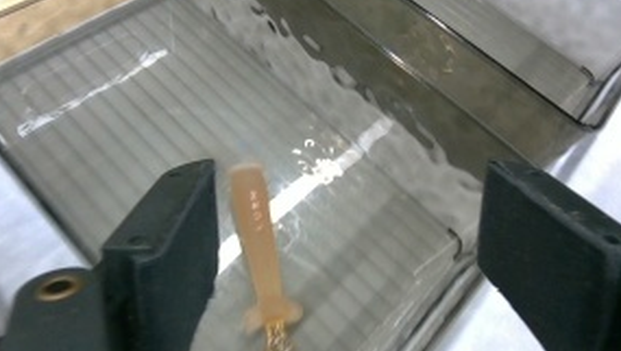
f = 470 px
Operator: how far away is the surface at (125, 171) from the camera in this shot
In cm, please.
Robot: 24.8 centimeters
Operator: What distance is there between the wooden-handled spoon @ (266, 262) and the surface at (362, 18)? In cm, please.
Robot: 14.1 centimeters
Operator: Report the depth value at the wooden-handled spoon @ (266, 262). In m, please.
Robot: 0.229 meters
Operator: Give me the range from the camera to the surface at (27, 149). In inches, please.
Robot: 9.6 inches
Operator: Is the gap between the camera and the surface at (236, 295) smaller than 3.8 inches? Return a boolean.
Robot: False
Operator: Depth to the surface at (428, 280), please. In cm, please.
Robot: 25.0 centimeters
